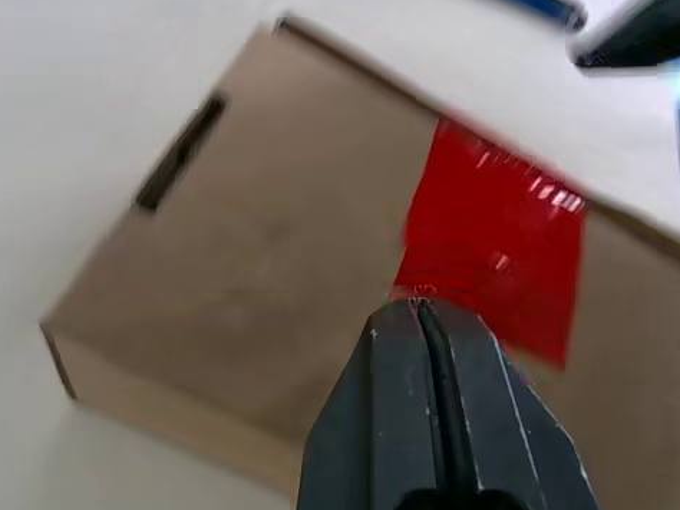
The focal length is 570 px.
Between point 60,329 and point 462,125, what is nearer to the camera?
point 60,329

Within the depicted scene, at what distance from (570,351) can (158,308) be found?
8.4 centimetres

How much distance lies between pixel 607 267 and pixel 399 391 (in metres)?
0.090

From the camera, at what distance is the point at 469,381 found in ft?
0.212

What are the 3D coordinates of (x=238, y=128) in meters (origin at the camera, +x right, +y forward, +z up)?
(-0.021, 0.123, 0.027)

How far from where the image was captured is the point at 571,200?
0.136 m

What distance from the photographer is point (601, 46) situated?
0.426ft

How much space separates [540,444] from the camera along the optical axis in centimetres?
5.9

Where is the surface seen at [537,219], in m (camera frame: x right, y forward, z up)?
(0.047, 0.132, 0.009)

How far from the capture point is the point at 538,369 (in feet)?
0.372

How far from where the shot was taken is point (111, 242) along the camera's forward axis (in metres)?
0.103

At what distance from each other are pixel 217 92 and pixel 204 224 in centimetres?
3.5

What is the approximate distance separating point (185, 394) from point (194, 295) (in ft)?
0.059

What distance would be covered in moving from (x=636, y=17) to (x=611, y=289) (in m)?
0.063

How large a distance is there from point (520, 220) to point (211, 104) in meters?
0.074

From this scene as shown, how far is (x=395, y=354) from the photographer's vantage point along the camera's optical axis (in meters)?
0.070

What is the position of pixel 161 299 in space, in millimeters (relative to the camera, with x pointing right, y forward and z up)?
(-31, 101, -8)

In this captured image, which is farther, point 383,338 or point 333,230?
point 333,230

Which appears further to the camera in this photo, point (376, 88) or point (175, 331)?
point (376, 88)

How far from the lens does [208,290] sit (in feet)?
0.338

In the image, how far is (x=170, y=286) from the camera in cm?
10.2
